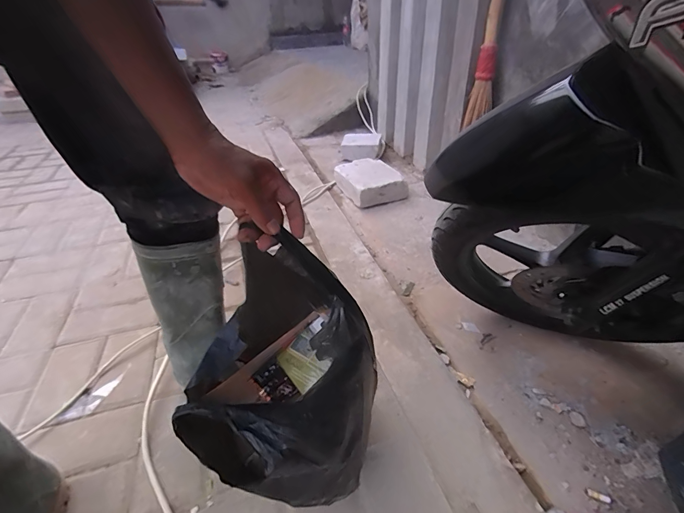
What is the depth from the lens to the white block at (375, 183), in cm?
138.8
